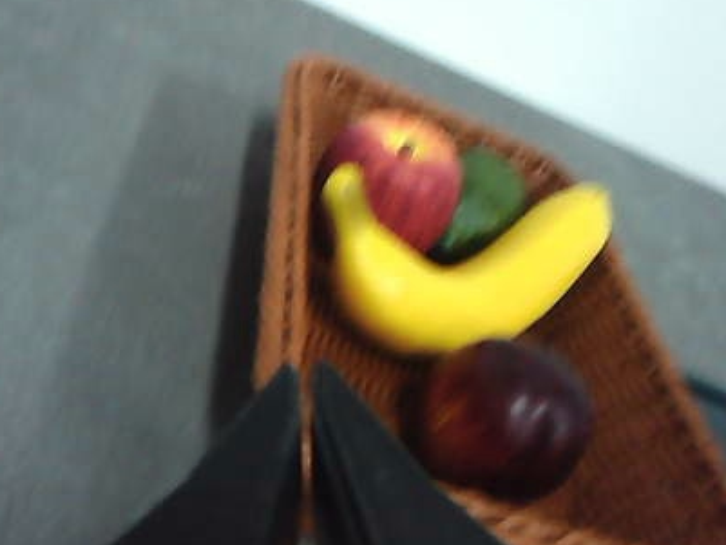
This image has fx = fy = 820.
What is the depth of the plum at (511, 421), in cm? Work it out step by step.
Physical span ≈ 6.3 cm
Edges: (421, 390), (586, 447)
Apparent span = √((586 − 421)² + (447 − 390)²) = 175 px
Distance from the camera = focal length × physical span ÷ apparent span = 820 × 6.3 ÷ 175 = 29.5 cm
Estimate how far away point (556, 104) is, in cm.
78.8
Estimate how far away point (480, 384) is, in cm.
30.8
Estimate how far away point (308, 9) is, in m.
0.72
